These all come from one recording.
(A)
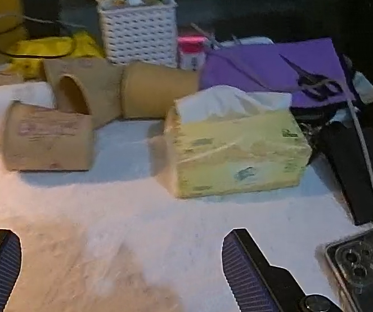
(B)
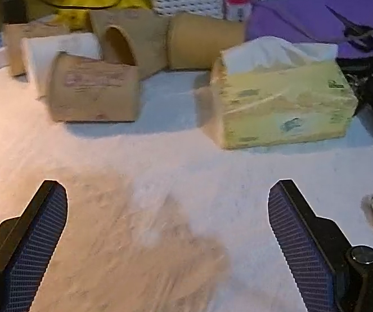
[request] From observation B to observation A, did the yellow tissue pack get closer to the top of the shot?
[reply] no
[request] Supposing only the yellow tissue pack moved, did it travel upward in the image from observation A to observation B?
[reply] yes
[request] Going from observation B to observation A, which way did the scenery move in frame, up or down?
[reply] down
